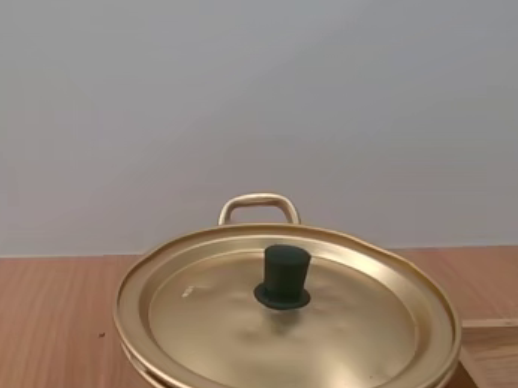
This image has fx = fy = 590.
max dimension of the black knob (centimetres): 3.2
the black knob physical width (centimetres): 2.0
